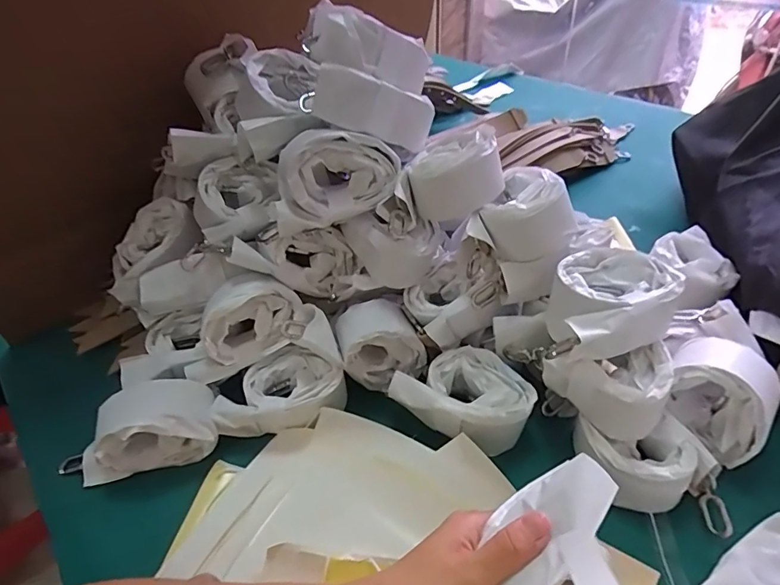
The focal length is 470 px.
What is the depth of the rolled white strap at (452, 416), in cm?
41.4
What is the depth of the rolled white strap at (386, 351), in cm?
44.5
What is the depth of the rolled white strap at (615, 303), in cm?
37.3
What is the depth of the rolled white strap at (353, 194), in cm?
39.9
